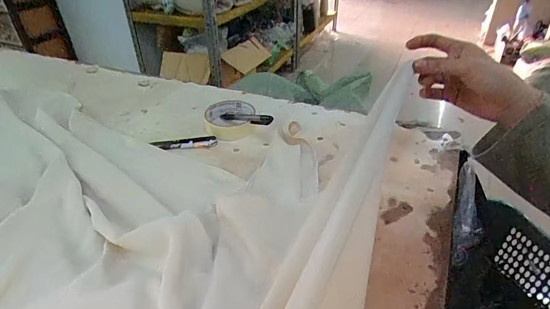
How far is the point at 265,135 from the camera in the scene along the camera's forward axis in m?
0.533

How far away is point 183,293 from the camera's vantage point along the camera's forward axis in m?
0.311

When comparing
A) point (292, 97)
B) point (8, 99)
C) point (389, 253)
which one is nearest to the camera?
point (389, 253)

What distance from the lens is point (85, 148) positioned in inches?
20.48

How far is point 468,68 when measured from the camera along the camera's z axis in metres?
0.393

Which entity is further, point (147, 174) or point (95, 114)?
point (95, 114)

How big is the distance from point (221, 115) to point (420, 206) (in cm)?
33.8

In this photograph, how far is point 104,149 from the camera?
52.5cm

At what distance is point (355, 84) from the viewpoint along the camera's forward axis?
3.189 feet

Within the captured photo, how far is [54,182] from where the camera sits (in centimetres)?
45.1

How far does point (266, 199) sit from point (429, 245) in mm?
179

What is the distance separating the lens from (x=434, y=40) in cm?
40.5

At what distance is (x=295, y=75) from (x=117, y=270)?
80.5cm

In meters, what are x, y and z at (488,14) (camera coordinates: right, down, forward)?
(1.391, -0.910, 2.300)

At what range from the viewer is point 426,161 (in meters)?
0.477

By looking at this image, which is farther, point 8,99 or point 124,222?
point 8,99

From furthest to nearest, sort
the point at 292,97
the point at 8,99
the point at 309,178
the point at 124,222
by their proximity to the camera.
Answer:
the point at 292,97 > the point at 8,99 > the point at 309,178 > the point at 124,222

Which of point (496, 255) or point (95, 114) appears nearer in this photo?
point (496, 255)

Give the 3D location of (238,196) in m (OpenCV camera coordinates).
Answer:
(-0.042, 0.049, 0.410)

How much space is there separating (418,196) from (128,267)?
1.085ft

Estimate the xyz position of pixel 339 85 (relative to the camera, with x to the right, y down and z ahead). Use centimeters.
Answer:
(17.5, -18.7, 95.0)

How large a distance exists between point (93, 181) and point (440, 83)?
1.455 ft

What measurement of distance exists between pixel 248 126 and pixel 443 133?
0.291 meters
